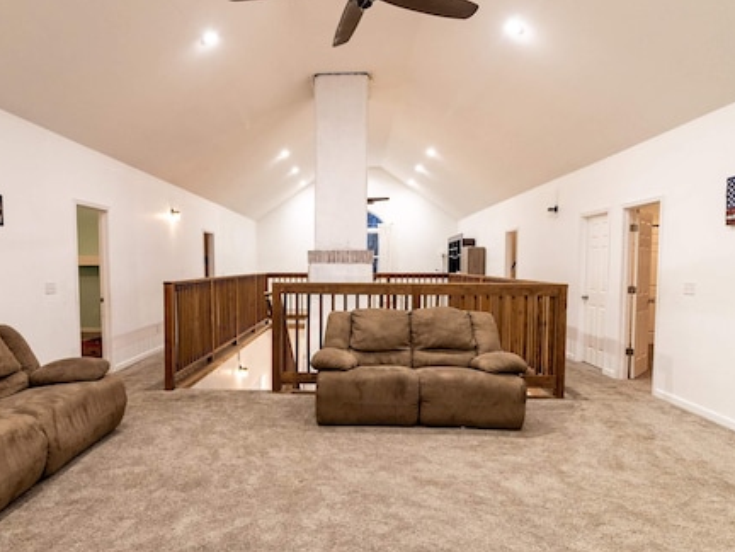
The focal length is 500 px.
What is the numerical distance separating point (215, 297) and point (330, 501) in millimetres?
4522

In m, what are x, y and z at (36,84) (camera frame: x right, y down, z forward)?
(-2.78, -1.61, 3.97)

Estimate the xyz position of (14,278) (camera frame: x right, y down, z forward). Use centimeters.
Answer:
(-316, 2, 413)

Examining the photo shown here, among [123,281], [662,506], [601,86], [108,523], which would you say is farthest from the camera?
[123,281]

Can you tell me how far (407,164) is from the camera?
1250cm

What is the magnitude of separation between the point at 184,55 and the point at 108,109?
3.17ft

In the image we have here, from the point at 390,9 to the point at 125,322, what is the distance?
4853mm

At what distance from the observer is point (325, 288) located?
504 centimetres

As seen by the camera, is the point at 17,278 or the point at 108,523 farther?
the point at 17,278

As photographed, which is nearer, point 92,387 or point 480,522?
point 480,522

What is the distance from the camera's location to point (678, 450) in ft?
12.2

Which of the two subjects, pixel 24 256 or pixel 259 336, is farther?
pixel 259 336

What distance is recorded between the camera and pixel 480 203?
462 inches

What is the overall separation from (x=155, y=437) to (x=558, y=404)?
3.54m

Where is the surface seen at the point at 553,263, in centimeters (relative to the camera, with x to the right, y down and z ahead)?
(274, -17, 789)

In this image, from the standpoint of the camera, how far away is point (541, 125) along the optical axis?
21.5 ft

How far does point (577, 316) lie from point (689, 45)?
12.7 ft

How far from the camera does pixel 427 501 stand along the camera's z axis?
271 cm

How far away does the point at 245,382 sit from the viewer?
19.2ft

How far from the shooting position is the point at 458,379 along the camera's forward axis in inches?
152

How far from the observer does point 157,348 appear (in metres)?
7.24

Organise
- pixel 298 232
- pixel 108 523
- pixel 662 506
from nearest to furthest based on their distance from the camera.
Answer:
pixel 108 523 < pixel 662 506 < pixel 298 232

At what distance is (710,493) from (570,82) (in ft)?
12.9
